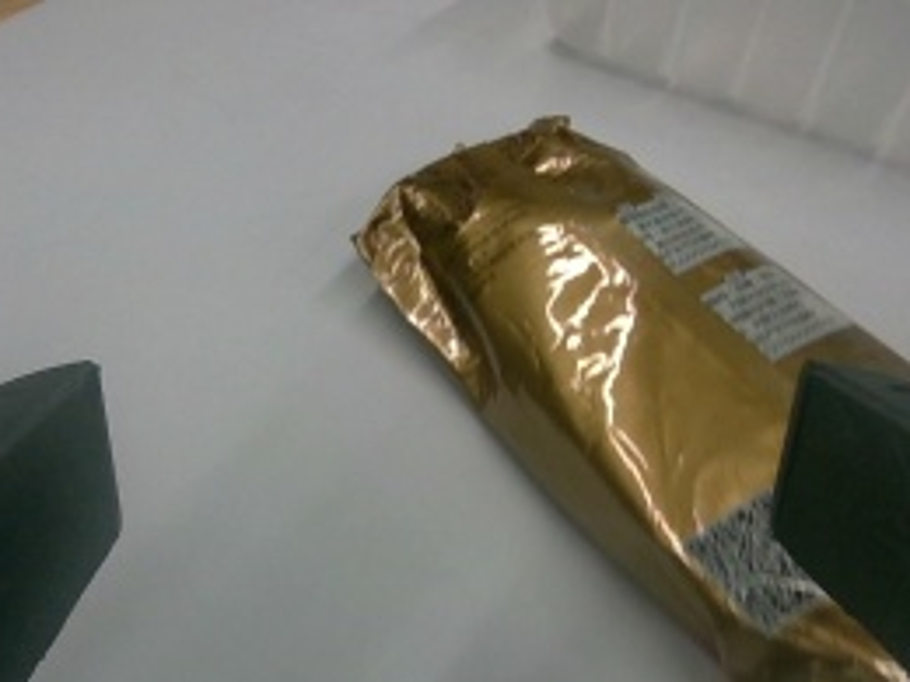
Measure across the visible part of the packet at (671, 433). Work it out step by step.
Real size ~ 7.8 cm
Opposite edges: (575, 518), (822, 301)
Apparent size = sqrt((822 - 575)**2 + (518 - 301)**2) = 329 px
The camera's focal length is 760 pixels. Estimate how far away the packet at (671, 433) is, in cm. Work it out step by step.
Distance = focal length * real size / apparent size = 760 * 7.8 / 329 = 18.0 cm
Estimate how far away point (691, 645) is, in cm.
15.9
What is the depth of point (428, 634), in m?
0.16
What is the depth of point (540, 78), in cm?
29.2
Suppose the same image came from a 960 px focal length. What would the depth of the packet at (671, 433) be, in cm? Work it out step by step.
Distance = focal length * real size / apparent size = 960 * 7.8 / 329 = 22.8 cm
